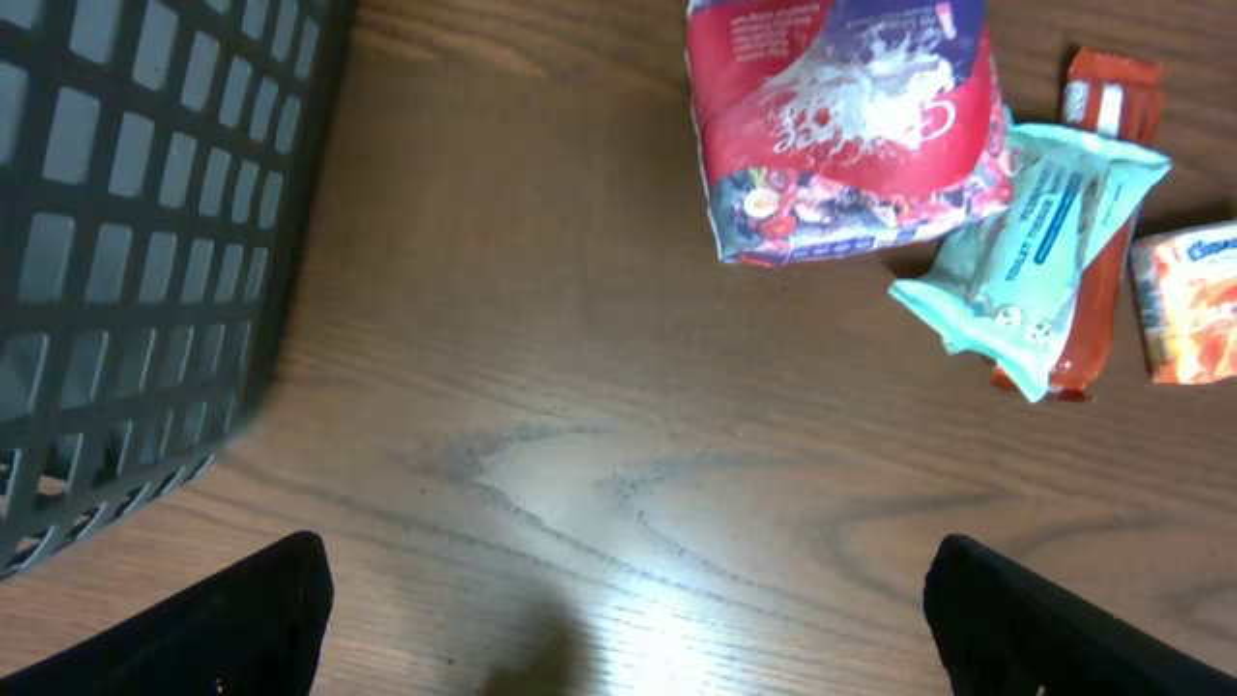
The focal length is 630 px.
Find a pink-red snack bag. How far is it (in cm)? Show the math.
Position in the image: (847, 107)
Edge pixels: (701, 136), (1000, 102)
Apparent size = √((1000 - 701)² + (136 - 102)²) = 301 px
Physical size ≈ 13.2 cm
Depth = focal length · physical size / apparent size = 630 · 13.2 / 301 = 27.6 cm
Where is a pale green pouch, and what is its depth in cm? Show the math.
Position in the image: (994, 296)
Edge pixels: (963, 350), (1083, 132)
Apparent size = √((1083 - 963)² + (350 - 132)²) = 249 px
Physical size ≈ 11.7 cm
Depth = focal length · physical size / apparent size = 630 · 11.7 / 249 = 29.6 cm
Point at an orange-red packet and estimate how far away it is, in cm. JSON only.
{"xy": [1114, 97], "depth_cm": 30.4}
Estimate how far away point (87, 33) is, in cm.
17.6
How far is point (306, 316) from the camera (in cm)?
34.9
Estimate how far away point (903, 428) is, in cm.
33.5
